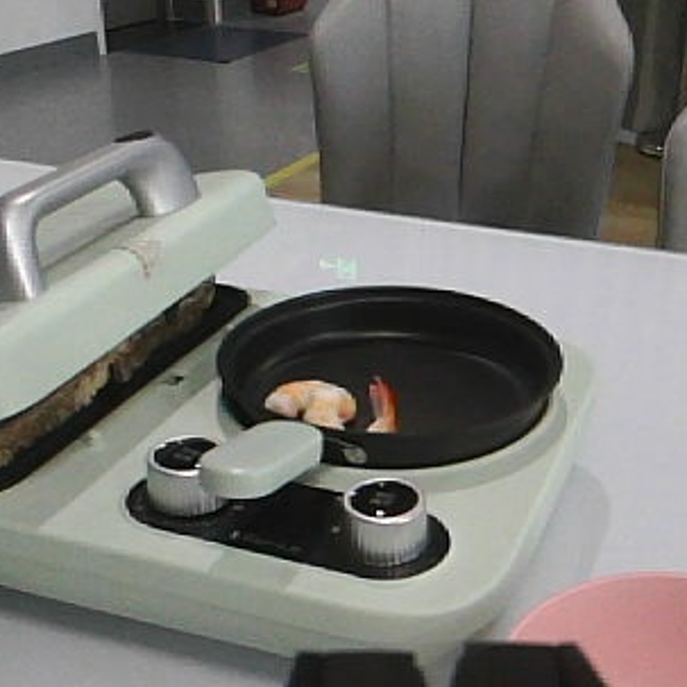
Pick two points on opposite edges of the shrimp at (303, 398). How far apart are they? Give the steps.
Physical span ≈ 4.1 cm
Endpoints: (272, 390), (355, 412)
Span in the image = √((355 − 272)² + (412 − 390)²) = 86 px
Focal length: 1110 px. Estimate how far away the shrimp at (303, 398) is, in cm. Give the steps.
Depth = focal length × physical span / span in the image = 1110 × 4.1 / 86 = 52.9 cm
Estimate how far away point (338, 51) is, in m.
1.679
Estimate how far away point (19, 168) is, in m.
1.052
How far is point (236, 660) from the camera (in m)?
0.451
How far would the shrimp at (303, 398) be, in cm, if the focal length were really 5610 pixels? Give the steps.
Depth = focal length × physical span / span in the image = 5610 × 4.1 / 86 = 267.5 cm
